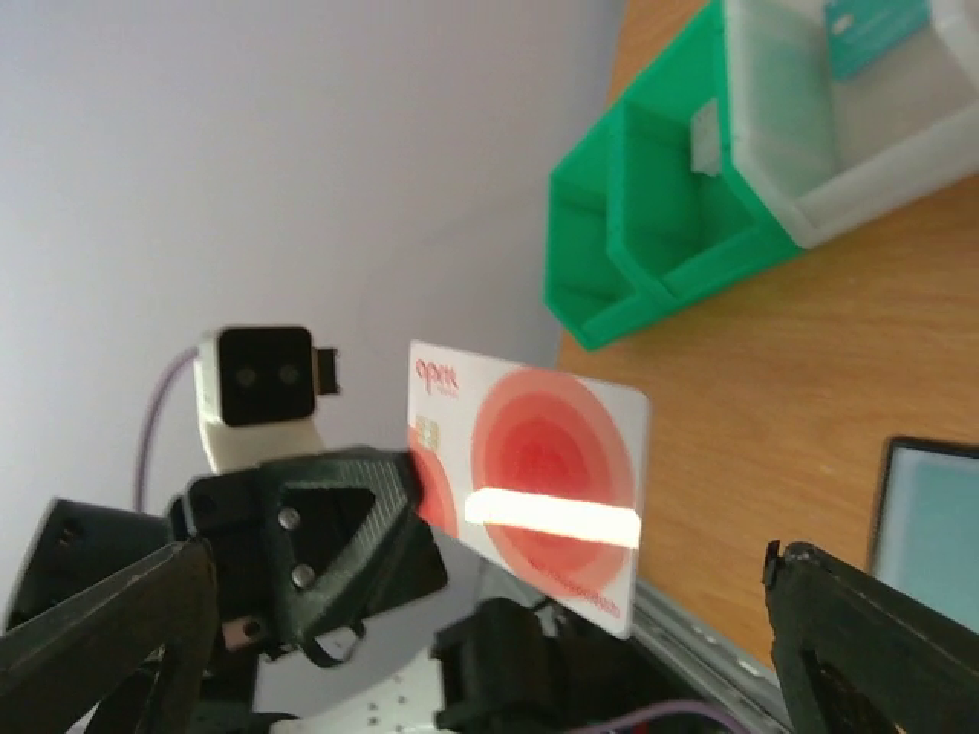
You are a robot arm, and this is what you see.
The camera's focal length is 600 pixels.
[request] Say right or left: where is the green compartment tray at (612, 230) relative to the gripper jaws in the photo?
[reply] Right.
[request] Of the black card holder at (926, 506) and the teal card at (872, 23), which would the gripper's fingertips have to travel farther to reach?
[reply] The teal card.
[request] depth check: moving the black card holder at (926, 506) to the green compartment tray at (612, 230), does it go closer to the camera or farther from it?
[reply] Farther.
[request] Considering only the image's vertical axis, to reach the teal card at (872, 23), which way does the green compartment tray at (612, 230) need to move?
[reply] Up.
